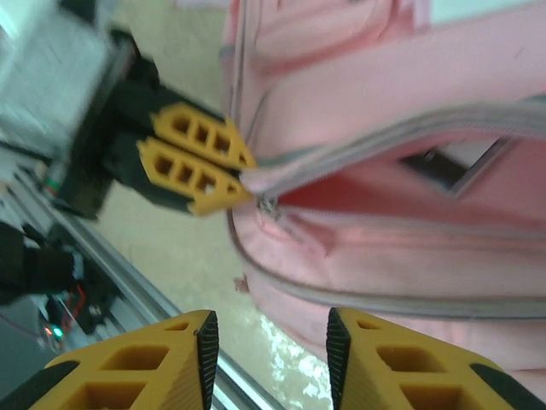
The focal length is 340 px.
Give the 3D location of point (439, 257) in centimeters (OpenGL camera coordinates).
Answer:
(8.2, -2.6, -16.2)

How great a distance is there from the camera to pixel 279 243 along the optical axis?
190 millimetres

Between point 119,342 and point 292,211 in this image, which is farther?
point 292,211

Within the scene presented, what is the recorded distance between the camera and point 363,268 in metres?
0.171

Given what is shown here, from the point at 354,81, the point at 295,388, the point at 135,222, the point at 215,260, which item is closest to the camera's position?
the point at 354,81

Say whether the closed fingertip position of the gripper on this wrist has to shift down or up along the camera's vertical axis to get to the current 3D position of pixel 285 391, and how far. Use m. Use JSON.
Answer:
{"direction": "down", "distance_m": 0.129}

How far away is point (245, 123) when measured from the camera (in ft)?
0.883

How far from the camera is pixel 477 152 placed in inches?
7.00

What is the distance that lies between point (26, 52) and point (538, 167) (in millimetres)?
221

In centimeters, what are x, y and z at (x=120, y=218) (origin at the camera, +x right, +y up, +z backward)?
(-20.4, -2.1, -45.5)

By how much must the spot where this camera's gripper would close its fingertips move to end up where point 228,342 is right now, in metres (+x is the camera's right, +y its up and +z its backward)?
(-0.042, -0.103, -0.233)

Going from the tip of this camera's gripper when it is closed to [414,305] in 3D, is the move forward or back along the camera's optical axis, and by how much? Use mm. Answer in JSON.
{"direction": "forward", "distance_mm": 65}

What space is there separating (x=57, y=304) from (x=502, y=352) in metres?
0.524

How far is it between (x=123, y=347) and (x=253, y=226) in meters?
0.137

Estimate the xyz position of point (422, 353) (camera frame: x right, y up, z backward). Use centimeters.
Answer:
(3.2, -3.1, -6.9)

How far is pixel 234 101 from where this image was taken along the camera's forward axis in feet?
0.938

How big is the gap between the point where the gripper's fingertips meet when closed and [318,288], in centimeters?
8.7

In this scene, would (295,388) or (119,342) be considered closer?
(119,342)

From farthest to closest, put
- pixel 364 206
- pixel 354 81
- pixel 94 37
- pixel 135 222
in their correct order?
pixel 135 222 → pixel 354 81 → pixel 364 206 → pixel 94 37

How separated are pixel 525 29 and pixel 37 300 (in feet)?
2.091

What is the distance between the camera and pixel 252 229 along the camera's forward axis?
20.6 centimetres

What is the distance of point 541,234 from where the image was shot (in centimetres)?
15.5

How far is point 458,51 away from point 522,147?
0.072 m

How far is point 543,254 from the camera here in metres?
0.151

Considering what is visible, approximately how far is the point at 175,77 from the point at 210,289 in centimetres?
29.8

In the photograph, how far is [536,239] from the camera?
15.5 cm

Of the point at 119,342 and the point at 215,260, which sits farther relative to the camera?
the point at 215,260
